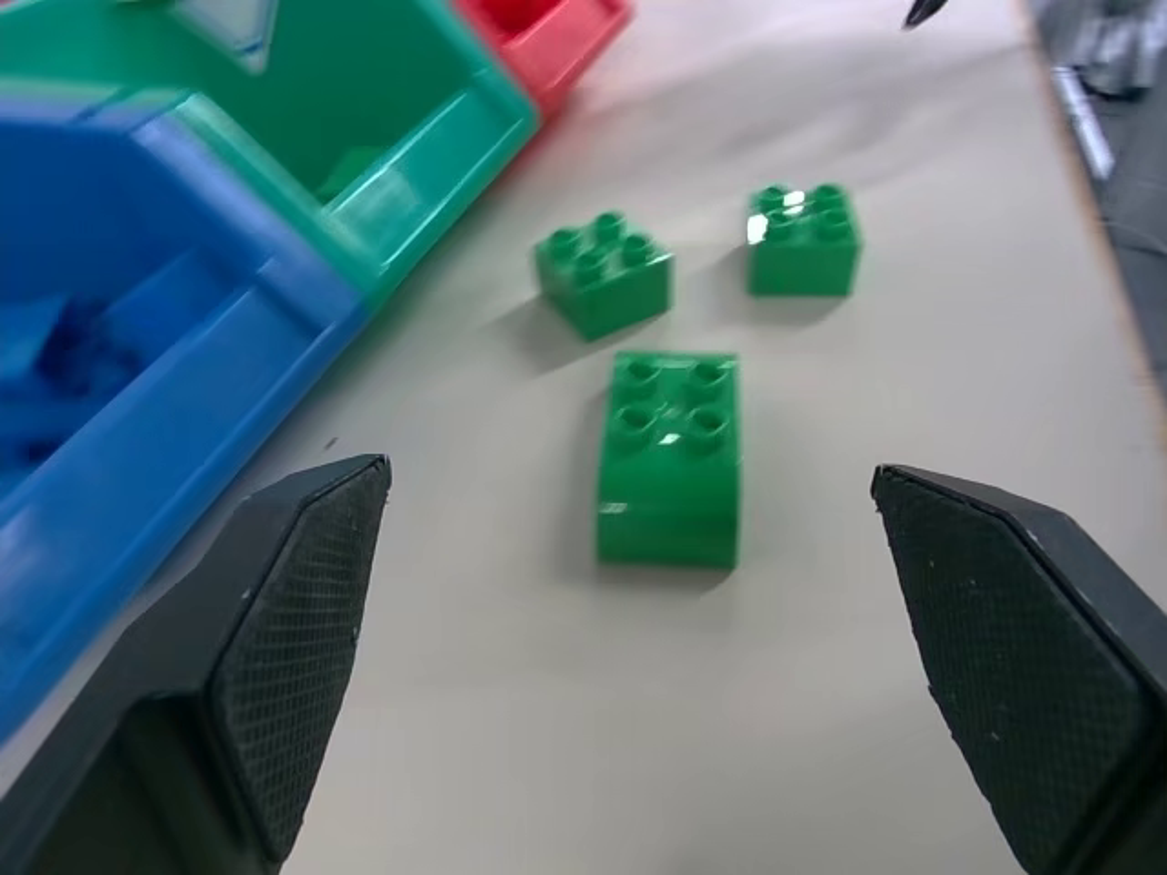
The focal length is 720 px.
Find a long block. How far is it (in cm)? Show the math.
Pixel: (670, 458)
Endpoints: (601, 456), (740, 462)
Apparent size = √((740 − 601)² + (462 − 456)²) = 139 px
Real size ≈ 2.9 cm
Distance from the camera = focal length × real size / apparent size = 720 × 2.9 / 139 = 15.0 cm
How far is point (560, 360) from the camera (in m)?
0.219
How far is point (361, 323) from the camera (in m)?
0.187
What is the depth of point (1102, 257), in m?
0.226
